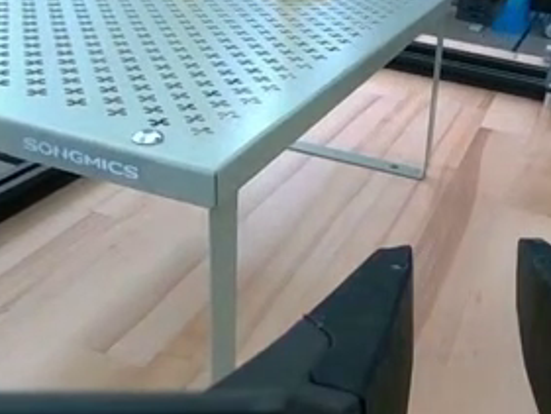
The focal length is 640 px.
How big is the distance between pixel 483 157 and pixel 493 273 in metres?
0.178

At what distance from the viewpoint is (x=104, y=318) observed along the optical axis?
0.364 meters

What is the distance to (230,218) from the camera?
0.662ft

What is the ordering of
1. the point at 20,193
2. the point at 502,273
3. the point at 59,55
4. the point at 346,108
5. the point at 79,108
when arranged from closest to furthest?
the point at 79,108, the point at 59,55, the point at 502,273, the point at 20,193, the point at 346,108

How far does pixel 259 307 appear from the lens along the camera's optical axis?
37.1cm

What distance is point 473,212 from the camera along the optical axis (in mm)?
466

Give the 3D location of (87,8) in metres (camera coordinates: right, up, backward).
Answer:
(-0.090, 0.098, -0.330)

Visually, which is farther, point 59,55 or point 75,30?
point 75,30

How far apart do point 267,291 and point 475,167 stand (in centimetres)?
24.1

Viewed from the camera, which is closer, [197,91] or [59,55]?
[197,91]

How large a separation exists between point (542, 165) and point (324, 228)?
0.228 meters

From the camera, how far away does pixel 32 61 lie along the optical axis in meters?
0.259

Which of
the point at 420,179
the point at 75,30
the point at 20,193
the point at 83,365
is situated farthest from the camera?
the point at 420,179

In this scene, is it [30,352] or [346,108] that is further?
[346,108]

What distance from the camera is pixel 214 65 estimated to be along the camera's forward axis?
0.877ft

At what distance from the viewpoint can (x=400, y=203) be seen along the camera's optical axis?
1.557 ft

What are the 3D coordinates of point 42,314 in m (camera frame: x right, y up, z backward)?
(-0.117, -0.055, -0.365)

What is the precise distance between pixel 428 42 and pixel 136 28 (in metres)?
0.564

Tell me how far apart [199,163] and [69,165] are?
0.145 ft

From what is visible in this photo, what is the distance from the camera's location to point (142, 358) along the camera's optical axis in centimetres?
33.8

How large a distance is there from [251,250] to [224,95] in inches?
7.58

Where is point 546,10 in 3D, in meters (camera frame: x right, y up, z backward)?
(1.819, 1.331, -3.974)

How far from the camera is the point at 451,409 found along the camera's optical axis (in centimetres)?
30.5
